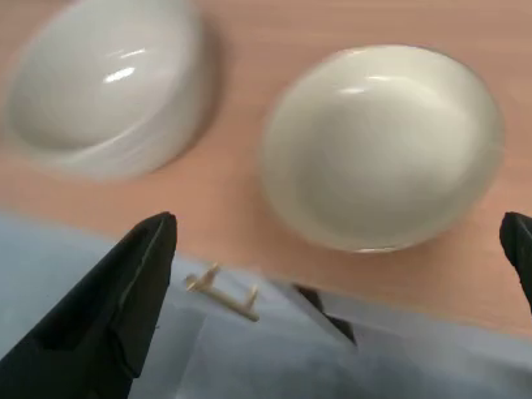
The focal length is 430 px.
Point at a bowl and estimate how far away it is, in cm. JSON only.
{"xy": [382, 149], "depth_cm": 28.5}
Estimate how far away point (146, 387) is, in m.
0.934
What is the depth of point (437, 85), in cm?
27.6
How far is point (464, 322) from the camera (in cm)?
22.6
